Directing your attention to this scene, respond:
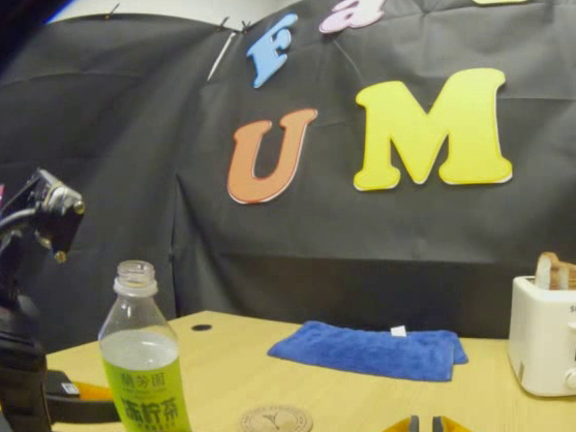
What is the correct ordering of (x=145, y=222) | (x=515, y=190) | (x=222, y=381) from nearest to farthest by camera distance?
(x=222, y=381) < (x=515, y=190) < (x=145, y=222)

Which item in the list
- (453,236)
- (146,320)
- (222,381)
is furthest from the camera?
(453,236)

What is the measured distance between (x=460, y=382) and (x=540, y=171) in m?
0.474

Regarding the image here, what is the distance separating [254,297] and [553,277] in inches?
31.58

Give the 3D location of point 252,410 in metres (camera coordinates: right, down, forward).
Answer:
(-0.067, 0.266, 0.369)

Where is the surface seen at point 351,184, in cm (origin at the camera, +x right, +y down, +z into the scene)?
(14.8, -8.7, 81.8)

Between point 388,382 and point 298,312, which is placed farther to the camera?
point 298,312

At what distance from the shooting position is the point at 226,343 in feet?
2.281

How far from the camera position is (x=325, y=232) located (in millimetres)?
840

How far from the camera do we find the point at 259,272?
978 millimetres

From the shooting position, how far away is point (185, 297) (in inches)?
47.17

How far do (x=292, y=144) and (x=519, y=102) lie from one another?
0.608 m

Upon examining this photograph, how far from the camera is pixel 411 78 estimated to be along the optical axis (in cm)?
76.5

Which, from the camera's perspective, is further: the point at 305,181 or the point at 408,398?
the point at 305,181

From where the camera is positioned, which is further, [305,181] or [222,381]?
[305,181]

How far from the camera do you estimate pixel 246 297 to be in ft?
3.328

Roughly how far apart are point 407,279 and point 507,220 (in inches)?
10.05

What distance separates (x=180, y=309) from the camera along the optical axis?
1.202 meters

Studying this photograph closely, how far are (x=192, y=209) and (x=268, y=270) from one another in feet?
1.565

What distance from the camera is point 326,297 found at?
818 mm

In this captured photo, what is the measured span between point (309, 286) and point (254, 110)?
28.30 inches

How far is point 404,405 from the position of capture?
341 mm

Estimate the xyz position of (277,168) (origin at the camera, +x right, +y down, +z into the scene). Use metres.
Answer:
(-0.037, -0.156, 1.000)
